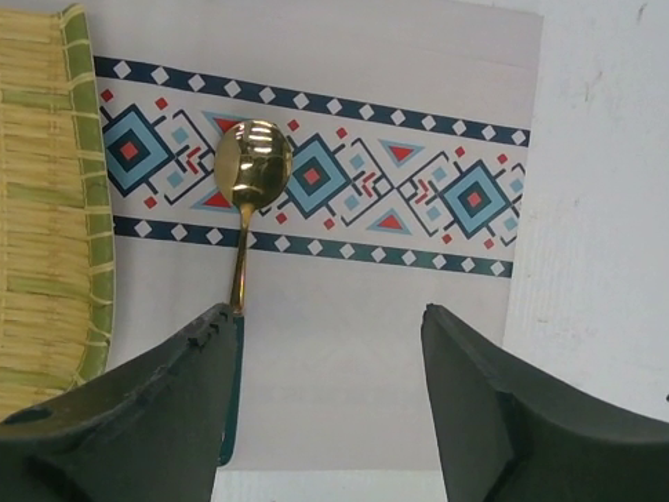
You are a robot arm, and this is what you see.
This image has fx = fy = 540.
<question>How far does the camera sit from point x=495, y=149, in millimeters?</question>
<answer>Point x=495, y=149 sits about 314 mm away.</answer>
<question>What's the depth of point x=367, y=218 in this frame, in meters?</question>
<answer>Close to 0.304 m.</answer>
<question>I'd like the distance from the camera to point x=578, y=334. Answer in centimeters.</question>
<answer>Roughly 34.1 cm from the viewpoint.</answer>
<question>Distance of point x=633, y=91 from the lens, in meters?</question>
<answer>It's roughly 0.332 m from the lens.</answer>
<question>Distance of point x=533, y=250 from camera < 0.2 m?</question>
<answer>no</answer>
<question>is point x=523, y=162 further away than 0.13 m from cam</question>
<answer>yes</answer>
